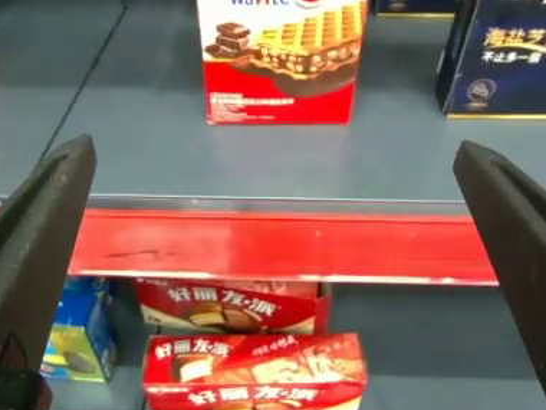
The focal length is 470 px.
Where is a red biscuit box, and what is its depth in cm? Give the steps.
Pixel: (270, 374)
Endpoints: (144, 374), (365, 374)
Apparent span = 365 - 144 = 221 px
Actual span ≈ 24.3 cm
Depth = focal length × actual span / apparent span = 470 × 24.3 / 221 = 51.7 cm
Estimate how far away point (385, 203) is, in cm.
27.6
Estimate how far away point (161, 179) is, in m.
0.292
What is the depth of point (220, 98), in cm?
31.8
